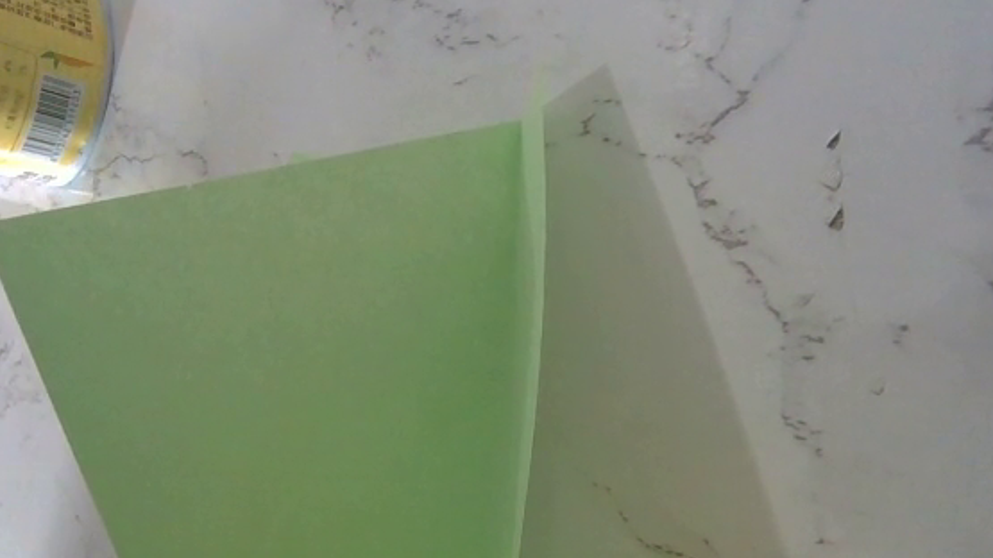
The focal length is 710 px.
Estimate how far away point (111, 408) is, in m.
0.120
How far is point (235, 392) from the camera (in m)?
0.122
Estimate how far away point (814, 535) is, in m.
0.091
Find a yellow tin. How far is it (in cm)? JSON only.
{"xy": [25, 43], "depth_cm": 20.9}
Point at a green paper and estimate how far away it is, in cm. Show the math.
Location: (287, 356)
Endpoints: (87, 480), (536, 388)
Span in the image = √((536 - 87)² + (480 - 388)²) = 458 px
True span ≈ 8.0 cm
Distance from the camera = focal length · true span / span in the image = 710 · 8.0 / 458 = 12.4 cm
